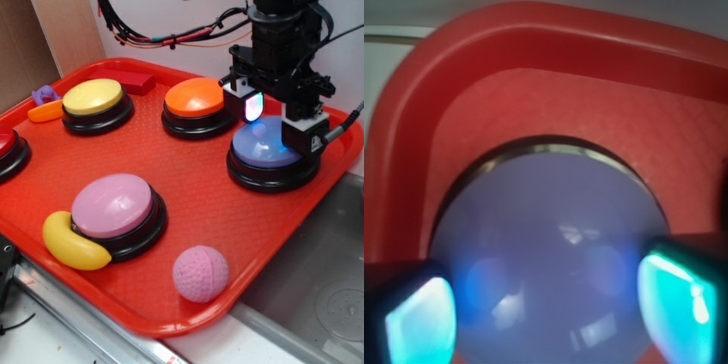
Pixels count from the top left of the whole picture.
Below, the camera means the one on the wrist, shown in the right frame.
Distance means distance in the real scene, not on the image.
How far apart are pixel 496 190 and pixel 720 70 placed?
0.09m

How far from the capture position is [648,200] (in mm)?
69

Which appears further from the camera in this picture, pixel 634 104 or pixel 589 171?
pixel 634 104

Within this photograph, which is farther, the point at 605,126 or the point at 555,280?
the point at 605,126

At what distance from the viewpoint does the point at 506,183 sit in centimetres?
6.1

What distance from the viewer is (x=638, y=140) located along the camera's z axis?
9.9 centimetres

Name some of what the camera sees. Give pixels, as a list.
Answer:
- dome [547,251]

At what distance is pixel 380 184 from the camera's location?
7.9 cm

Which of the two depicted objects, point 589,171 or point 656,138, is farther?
point 656,138

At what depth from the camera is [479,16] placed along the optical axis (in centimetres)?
8.1

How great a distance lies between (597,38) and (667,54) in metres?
0.03

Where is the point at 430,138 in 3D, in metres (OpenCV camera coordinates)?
(-0.044, -0.017, 0.094)

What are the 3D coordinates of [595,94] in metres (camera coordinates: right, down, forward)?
(0.019, -0.035, 0.098)

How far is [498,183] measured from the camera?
61mm

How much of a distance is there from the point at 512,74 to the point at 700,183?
8.8 centimetres

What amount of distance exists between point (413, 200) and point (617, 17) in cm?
9.7

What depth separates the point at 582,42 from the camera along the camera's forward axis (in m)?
0.09

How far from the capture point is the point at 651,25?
85 mm
